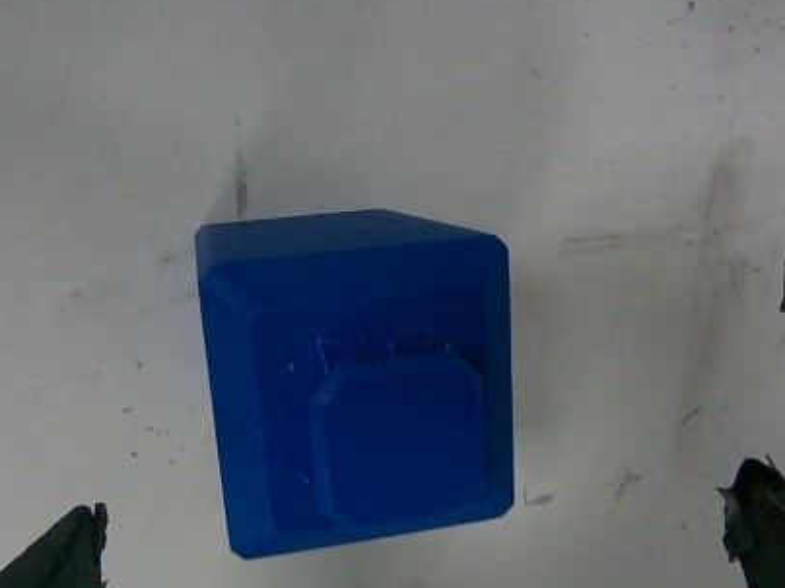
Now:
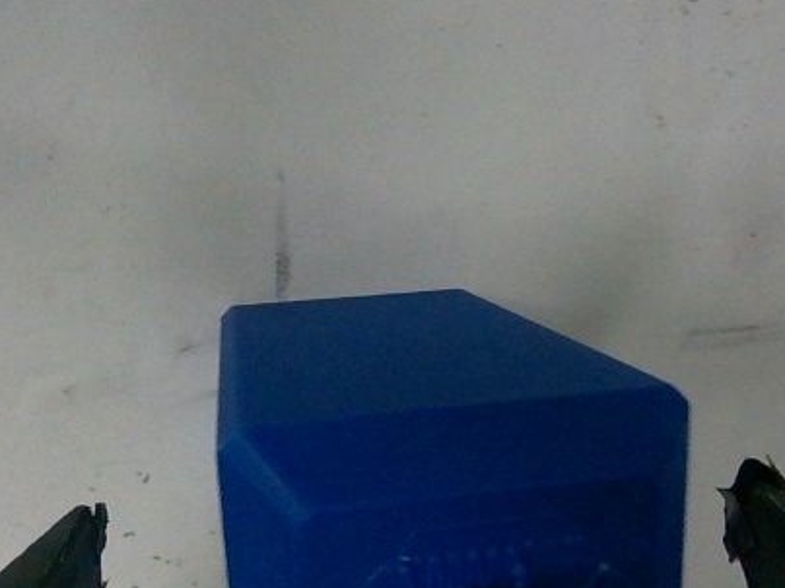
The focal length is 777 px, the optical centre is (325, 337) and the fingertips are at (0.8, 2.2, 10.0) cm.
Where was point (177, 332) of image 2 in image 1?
[160, 247]
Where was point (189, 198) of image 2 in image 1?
[166, 141]
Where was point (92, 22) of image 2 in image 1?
[85, 3]
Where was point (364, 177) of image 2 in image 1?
[302, 122]
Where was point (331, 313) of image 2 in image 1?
[278, 222]
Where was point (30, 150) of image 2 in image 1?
[39, 105]
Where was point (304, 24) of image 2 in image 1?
[251, 2]
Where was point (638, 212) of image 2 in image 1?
[520, 146]
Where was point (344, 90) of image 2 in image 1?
[284, 53]
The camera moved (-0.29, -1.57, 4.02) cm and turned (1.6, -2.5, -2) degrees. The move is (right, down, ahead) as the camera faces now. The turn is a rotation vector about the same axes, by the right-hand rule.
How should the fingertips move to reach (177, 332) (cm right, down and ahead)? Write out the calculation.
Match in image 1: (160, 247)
Lens distortion: small
With the camera's turn undone = (160, 247) rotated by (-1.6, 2.5, 2) degrees = (198, 265)
Disparity in y = 265 - 332 = -67 px
Pixels from centre = 265 - 337 = -72 px
Depth = (focal length * move down - pixels from centre * move ahead) / disparity = (777 * (-1.57) - (-72) * 4.02) / (-67) = (-1219.89 - (-289.44)) / (-67) = -930.45 / (-67) = 13.9 cm
Right of the camera = (x - centre x) * depth / focal length = (177 - 325) * 13.9 / 777 = -2.6 cm
Down from the camera = (y - centre y) * depth / focal length = (332 - 337) * 13.9 / 777 = -0.1 cm
Offset = (right, down, depth) - fingertips = (-2.6, -0.1, 13.9) - (0.8, 2.2, 10.0) = (-3.4, -2.3, 3.9) cm
Would closing now pinch that exact spot? no
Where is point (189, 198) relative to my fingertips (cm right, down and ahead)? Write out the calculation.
Match in image 1: (166, 141)
Lens distortion: small
With the camera's turn undone = (166, 141) rotated by (-1.6, 2.5, 2) degrees = (208, 161)
Disparity in y = 161 - 198 = -37 px
Pixels from centre = 161 - 337 = -176 px
Depth = (focal length * move down - pixels from centre * move ahead) / disparity = (777 * (-1.57) - (-176) * 4.02) / (-37) = (-1219.89 - (-707.52)) / (-37) = -512.37 / (-37) = 13.8 cm
Right of the camera = (x - centre x) * depth / focal length = (189 - 325) * 13.8 / 777 = -2.4 cm
Down from the camera = (y - centre y) * depth / focal length = (198 - 337) * 13.8 / 777 = -2.5 cm
Offset = (right, down, depth) - fingertips = (-2.4, -2.5, 13.8) - (0.8, 2.2, 10.0) = (-3.2, -4.7, 3.8) cm
Would closing now pinch that exact spot? no
